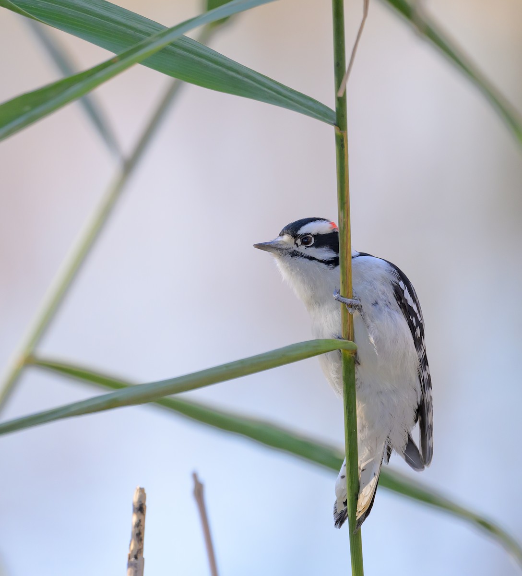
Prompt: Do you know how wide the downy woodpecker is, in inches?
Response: 2.0 inches.

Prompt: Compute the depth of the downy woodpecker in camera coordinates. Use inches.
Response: 15.5 inches.

